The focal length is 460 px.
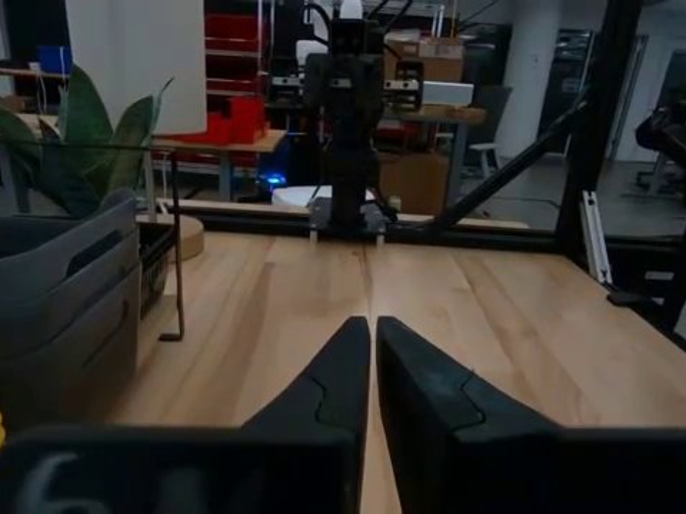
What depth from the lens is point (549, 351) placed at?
1.617ft

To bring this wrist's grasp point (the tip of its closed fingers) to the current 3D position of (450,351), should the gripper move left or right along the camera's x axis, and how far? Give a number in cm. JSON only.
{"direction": "right", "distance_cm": 10.2}

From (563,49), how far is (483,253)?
4625 millimetres

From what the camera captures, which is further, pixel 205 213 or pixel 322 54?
pixel 205 213

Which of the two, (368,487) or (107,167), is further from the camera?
(107,167)

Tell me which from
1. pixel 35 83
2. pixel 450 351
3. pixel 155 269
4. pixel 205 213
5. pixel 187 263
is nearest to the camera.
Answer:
pixel 155 269

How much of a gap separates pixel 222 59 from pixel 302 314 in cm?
445.7

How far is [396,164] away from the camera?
281.2 cm

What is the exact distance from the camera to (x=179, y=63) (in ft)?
1.852

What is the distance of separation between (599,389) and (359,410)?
45.1 centimetres

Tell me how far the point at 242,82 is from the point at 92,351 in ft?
14.849

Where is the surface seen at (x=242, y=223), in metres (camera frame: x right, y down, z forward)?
(-0.175, -0.058, 0.803)

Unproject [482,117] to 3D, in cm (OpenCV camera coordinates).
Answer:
(70.5, -70.5, 235.3)

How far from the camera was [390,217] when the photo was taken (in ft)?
2.731

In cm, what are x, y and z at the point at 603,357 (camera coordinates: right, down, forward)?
(27.6, 10.7, 48.9)

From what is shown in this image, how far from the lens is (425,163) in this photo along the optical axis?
278.5 cm

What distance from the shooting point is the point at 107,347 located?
0.286 metres

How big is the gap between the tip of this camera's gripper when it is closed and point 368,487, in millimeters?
233

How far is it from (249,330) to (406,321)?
6.99 inches

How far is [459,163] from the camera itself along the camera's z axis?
2.668 metres

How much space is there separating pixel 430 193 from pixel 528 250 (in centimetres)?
207.0

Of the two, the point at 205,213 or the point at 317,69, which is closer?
the point at 317,69

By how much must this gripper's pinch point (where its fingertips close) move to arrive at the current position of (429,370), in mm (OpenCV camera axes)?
(6, -1, -33)

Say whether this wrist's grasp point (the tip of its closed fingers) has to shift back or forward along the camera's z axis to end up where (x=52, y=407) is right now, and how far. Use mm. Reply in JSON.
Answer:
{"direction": "forward", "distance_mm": 118}

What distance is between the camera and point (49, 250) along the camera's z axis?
0.200 metres

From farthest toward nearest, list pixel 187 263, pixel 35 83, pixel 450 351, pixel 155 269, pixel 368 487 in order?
pixel 35 83 > pixel 187 263 > pixel 450 351 > pixel 155 269 > pixel 368 487

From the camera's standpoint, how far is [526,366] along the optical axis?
46.1 cm
